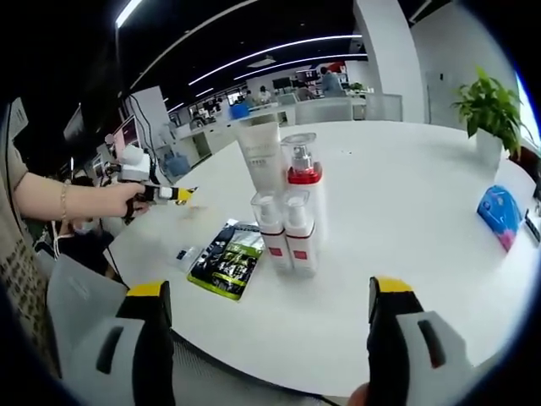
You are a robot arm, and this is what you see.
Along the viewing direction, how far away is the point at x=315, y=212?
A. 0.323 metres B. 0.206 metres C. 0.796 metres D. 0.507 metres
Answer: B
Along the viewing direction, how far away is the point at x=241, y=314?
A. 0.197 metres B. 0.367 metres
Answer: A
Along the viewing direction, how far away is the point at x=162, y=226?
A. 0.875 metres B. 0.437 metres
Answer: B
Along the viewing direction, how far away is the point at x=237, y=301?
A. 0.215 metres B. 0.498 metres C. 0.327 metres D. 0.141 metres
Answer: A
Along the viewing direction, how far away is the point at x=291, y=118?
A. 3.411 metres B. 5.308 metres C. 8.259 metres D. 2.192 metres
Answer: D
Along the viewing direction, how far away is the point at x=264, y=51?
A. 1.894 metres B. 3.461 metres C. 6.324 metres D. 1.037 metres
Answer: B
